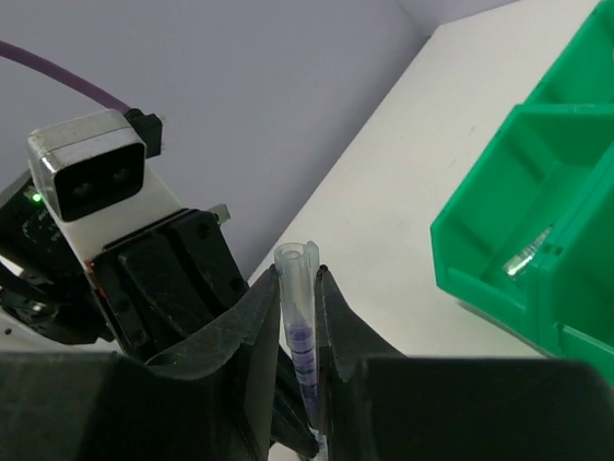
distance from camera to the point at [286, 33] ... 79 centimeters
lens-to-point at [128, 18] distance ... 69 centimeters
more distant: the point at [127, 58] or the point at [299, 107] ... the point at [299, 107]
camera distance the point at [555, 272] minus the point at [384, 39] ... -60 centimeters
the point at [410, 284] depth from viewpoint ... 48 centimeters
